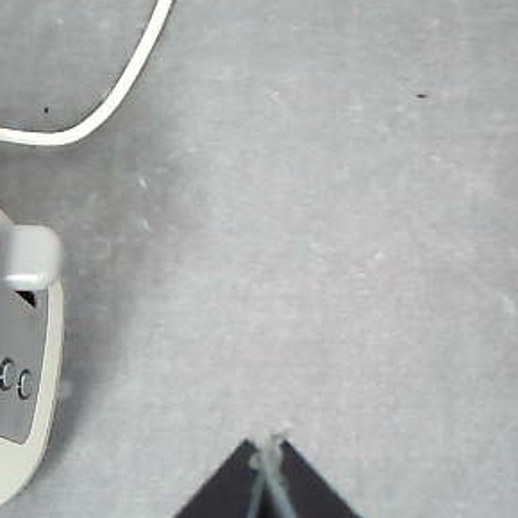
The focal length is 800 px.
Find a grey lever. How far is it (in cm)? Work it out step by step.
Pixel: (24, 254)
Edges: (14, 224), (14, 290)
Size in pixels = 290 - 224 = 66 px
Actual size ≈ 2.6 cm
Distance from the camera = focal length × actual size / size in pixels = 800 × 2.6 / 66 = 31.5 cm
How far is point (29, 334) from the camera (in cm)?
37.3
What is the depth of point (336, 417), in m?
0.418
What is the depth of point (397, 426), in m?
0.414
